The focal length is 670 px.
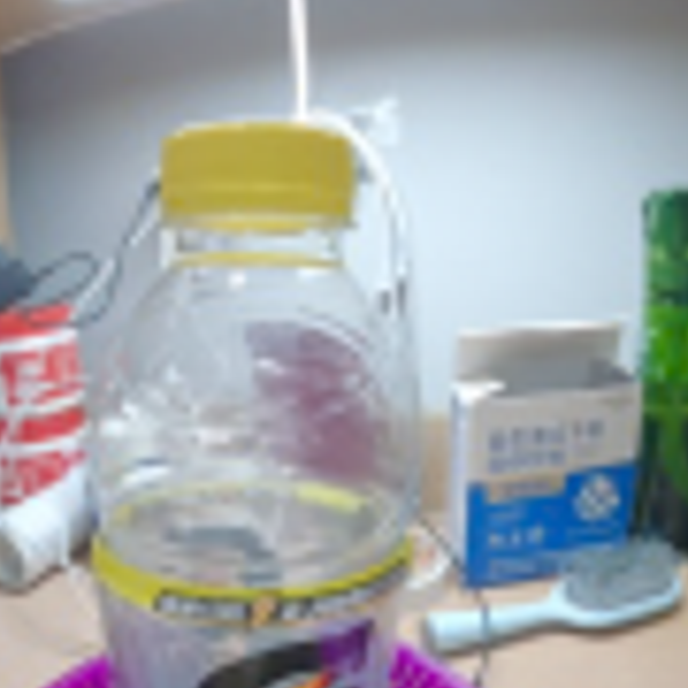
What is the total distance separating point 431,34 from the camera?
576 millimetres

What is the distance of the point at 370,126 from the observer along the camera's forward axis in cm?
61.4

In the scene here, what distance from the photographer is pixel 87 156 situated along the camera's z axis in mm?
635

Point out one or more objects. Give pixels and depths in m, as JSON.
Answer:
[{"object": "Gatorade bottle", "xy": [256, 523], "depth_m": 0.090}]

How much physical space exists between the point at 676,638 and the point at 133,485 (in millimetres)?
375

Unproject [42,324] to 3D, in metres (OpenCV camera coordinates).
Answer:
(-0.267, -0.019, 0.552)

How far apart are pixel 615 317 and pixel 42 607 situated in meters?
0.542

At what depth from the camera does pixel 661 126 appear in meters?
0.545

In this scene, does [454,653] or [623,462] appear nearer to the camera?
[454,653]

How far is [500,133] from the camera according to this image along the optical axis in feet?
1.910

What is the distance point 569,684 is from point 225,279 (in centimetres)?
32.4

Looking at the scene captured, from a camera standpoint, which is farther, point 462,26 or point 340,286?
point 462,26

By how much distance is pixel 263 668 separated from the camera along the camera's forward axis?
90 millimetres

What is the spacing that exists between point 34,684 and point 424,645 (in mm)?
228

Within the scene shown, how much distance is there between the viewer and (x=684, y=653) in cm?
32.3

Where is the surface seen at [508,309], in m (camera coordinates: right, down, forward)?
(0.155, -0.033, 0.613)

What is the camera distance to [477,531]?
16.17 inches

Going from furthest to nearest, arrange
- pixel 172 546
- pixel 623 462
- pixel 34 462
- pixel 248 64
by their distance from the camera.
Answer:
pixel 248 64 > pixel 34 462 > pixel 623 462 > pixel 172 546
